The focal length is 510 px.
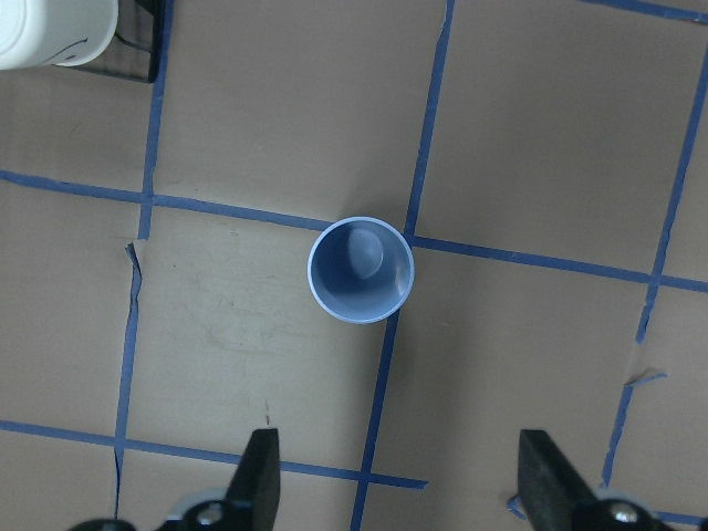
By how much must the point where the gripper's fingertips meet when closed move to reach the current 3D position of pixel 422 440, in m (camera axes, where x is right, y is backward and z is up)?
(0.051, -0.346, -0.116)

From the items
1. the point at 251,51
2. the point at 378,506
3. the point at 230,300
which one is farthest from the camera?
the point at 378,506

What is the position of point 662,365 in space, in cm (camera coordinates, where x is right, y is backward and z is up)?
(29.8, -50.1, -9.9)

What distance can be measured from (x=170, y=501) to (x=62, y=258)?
260 millimetres

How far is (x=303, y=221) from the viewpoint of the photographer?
0.47 metres

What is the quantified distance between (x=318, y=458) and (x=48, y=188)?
35.8 centimetres

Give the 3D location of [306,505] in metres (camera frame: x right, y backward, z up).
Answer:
(-0.052, -0.512, -0.241)

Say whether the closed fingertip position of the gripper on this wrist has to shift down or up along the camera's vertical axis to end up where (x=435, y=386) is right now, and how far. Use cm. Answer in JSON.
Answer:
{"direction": "down", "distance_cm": 6.1}

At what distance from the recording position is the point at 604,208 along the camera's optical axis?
18.83 inches

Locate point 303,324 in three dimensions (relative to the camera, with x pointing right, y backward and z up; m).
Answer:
(-0.053, -0.487, -0.057)

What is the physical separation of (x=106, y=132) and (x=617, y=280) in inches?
19.39

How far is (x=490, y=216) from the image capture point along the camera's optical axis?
47.7 cm

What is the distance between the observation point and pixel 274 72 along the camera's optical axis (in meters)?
0.45

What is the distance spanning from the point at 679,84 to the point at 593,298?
0.21 metres

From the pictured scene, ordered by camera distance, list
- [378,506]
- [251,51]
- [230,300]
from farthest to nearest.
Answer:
[378,506], [230,300], [251,51]

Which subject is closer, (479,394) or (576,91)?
(576,91)

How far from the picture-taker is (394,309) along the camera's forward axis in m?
0.38

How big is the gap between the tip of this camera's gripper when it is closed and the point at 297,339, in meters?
0.34

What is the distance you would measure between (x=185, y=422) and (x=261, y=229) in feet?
0.67

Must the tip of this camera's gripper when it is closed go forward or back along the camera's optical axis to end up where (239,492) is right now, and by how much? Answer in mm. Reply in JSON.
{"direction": "back", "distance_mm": 44}

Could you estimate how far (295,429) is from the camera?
501 millimetres

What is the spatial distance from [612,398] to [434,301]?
0.671ft

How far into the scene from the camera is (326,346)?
0.49m

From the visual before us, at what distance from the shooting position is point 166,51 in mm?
449

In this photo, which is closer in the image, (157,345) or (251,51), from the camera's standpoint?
(251,51)

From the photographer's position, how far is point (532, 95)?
1.516 feet
